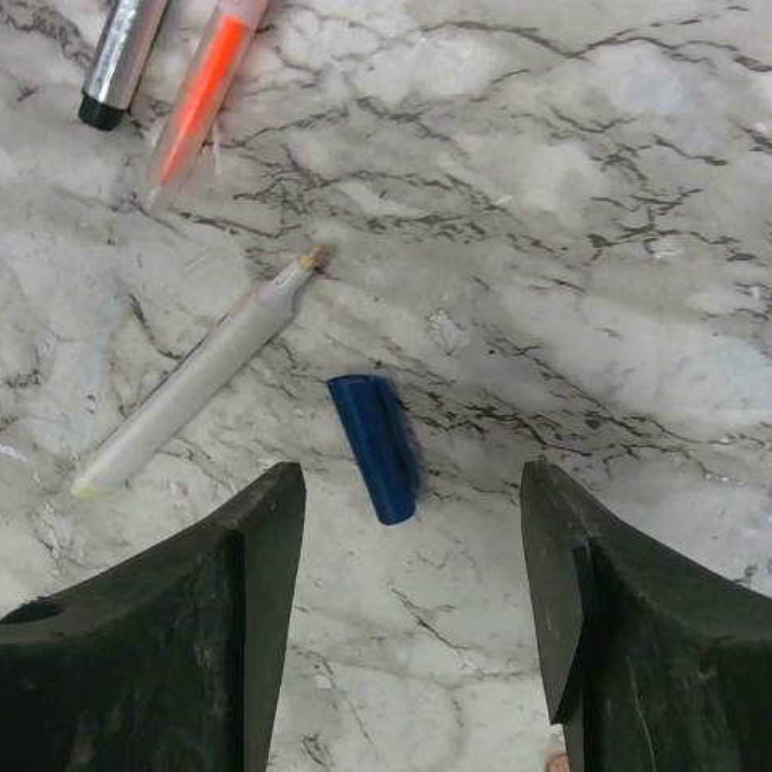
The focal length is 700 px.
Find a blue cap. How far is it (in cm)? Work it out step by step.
Position in the image: (362, 393)
Opposite edges: (355, 374), (409, 516)
Apparent span = sqrt((409 - 355)**2 + (516 - 374)**2) = 152 px
Physical span ~ 4.1 cm
Distance = focal length * physical span / apparent span = 700 * 4.1 / 152 = 18.9 cm
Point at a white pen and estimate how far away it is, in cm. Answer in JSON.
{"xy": [258, 317], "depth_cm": 17.8}
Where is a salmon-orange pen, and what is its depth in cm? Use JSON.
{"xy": [225, 44], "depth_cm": 16.3}
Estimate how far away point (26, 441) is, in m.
0.222
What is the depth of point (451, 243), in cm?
17.0
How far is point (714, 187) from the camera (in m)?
0.152
